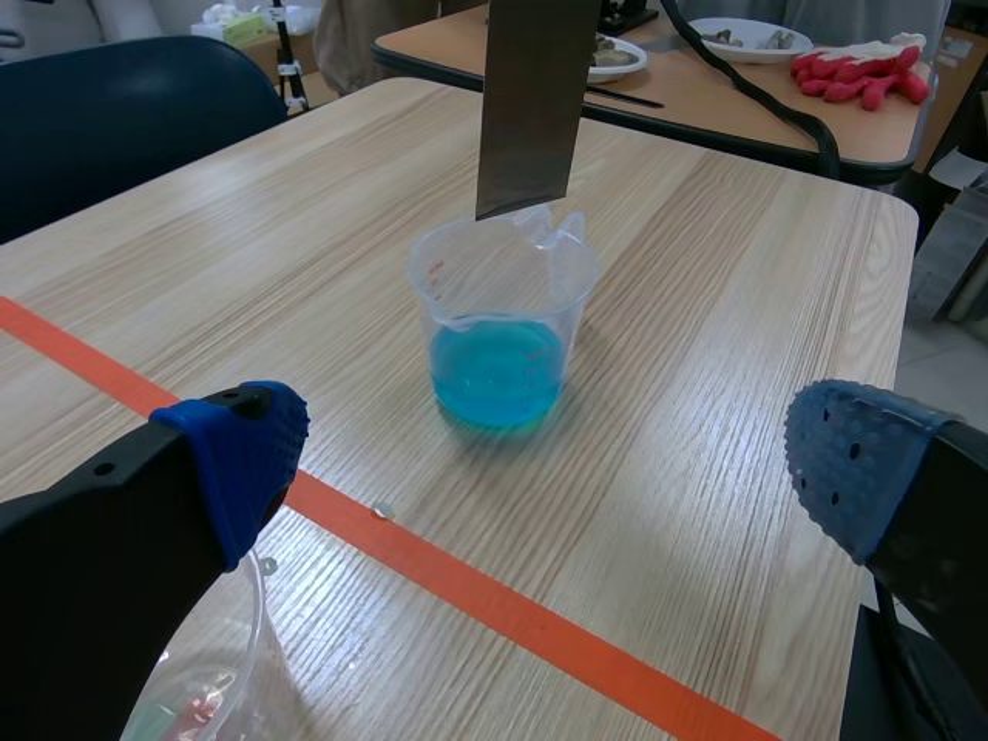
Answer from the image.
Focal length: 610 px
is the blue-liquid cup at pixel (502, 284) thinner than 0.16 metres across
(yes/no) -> yes
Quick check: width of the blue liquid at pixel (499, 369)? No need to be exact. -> 7 centimetres
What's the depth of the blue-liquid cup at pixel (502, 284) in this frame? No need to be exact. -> 36 centimetres
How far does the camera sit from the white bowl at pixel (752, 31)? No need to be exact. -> 91 centimetres
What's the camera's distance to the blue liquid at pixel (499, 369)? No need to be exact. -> 31 centimetres
